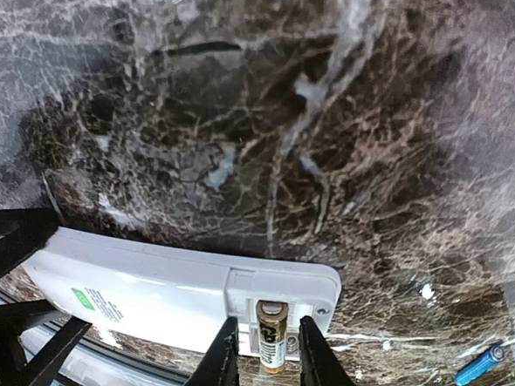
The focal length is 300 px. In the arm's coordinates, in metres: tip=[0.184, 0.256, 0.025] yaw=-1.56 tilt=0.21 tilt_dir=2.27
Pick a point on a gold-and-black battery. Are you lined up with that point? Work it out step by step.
Gold-and-black battery: at (272, 334)
Where the gripper would land: (268, 328)
Offset right in the picture ≈ 0.002 m
Offset up in the picture ≈ -0.001 m
Picture right, in the arm's axes = (cos(yaw), sin(yaw)) = (cos(-1.56), sin(-1.56)) = (0.011, -1.000)
Picture up, in the arm's axes = (-sin(yaw), cos(yaw)) = (1.000, 0.011)
Move = offset right × picture right + offset up × picture up = 0.002 × (0.011, -1.000) + (-0.001) × (1.000, 0.011) = (-0.001, -0.002) m
Goal = tip + move = (0.184, 0.256) + (-0.001, -0.002) = (0.183, 0.254) m
Distance to move = √((-0.001)² + (-0.002)²) = 0.002 m
Lined up (within 0.02 m)? 0.002 < 0.02, so yes
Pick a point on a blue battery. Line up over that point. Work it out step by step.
Blue battery: at (479, 364)
Where the gripper would land: (268, 328)
Offset right in the picture ≈ 0.120 m
Offset up in the picture ≈ -0.060 m
Picture right, in the arm's axes = (cos(yaw), sin(yaw)) = (cos(-1.56), sin(-1.56)) = (0.011, -1.000)
Picture up, in the arm's axes = (-sin(yaw), cos(yaw)) = (1.000, 0.011)
Move = offset right × picture right + offset up × picture up = 0.120 × (0.011, -1.000) + (-0.060) × (1.000, 0.011) = (-0.059, -0.121) m
Goal = tip + move = (0.184, 0.256) + (-0.059, -0.121) = (0.125, 0.135) m
Distance to move = √((-0.059)² + (-0.121)²) = 0.135 m
Lined up before moving (within 0.02 m)? 0.135 ≥ 0.02, so no
